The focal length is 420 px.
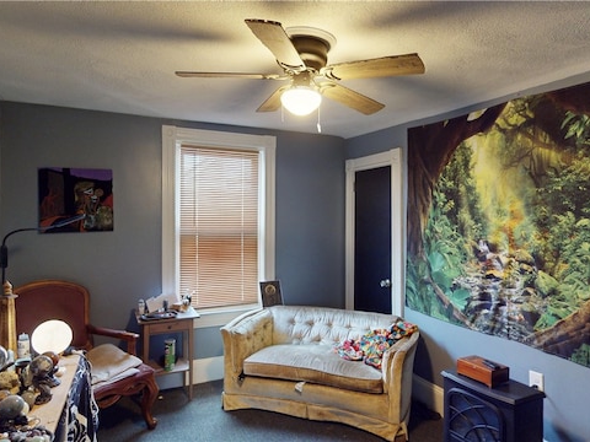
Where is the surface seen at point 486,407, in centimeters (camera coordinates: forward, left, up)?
(228, -106, -103)

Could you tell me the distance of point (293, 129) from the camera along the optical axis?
406 centimetres

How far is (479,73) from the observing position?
2.39 meters

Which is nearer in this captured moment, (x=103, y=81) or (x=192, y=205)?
(x=103, y=81)

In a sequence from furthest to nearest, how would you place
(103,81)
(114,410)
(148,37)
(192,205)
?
(192,205) → (114,410) → (103,81) → (148,37)

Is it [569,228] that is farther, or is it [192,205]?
[192,205]

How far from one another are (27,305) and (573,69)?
12.7 feet

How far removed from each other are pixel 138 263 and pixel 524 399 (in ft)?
9.60

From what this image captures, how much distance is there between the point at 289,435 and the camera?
2.83 meters

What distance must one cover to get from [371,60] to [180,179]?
2.44 meters

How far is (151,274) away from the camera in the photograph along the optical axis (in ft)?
11.8

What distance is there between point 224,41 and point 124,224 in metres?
2.04

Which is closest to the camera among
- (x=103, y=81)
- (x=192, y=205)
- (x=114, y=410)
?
(x=103, y=81)

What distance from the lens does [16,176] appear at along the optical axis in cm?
317

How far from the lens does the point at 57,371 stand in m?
2.04

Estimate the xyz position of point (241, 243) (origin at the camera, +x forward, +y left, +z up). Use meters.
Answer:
(3.99, 0.50, -0.22)

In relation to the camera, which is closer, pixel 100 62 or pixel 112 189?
pixel 100 62

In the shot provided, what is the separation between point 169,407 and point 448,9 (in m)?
3.21

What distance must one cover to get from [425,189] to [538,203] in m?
0.96

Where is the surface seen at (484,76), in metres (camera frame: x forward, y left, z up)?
(2.45, -1.13, 0.86)

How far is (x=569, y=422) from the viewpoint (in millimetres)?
2339

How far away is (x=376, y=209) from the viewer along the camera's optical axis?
12.9ft

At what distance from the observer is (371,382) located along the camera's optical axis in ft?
9.03
